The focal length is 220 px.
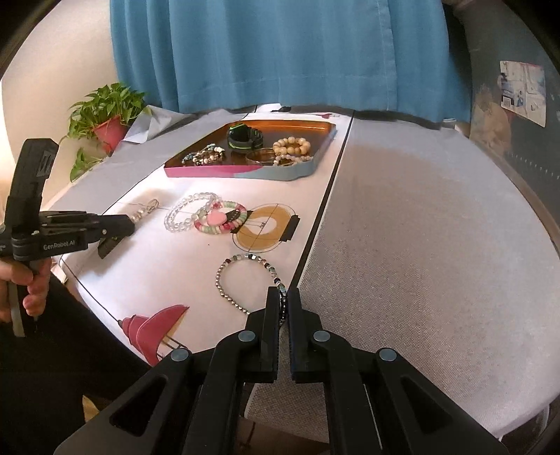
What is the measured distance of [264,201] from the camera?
0.704ft

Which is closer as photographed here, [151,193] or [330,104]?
[151,193]

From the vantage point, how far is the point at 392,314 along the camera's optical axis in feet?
0.373

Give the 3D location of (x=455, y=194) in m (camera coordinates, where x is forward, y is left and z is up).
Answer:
(0.199, -0.216, 0.052)

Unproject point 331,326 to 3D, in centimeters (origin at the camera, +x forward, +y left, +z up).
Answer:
(11.5, -2.9, -5.2)

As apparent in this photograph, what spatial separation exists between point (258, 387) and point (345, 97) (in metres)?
0.591

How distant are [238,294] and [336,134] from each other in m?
0.354

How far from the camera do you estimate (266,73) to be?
1.764 feet

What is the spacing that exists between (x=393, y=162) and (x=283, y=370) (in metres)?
0.290

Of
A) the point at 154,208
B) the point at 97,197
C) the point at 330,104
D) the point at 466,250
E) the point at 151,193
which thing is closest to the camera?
the point at 466,250

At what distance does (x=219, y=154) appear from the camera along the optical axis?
325 millimetres

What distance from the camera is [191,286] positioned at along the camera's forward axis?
144 millimetres

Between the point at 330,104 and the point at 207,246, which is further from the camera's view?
the point at 330,104

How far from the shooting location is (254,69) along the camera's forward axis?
0.528 metres

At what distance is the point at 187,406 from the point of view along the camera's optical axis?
0.049 meters

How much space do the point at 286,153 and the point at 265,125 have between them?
21.3cm

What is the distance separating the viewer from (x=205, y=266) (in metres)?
0.157

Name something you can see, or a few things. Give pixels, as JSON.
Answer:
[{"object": "faceted silver bracelet", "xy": [242, 276]}]
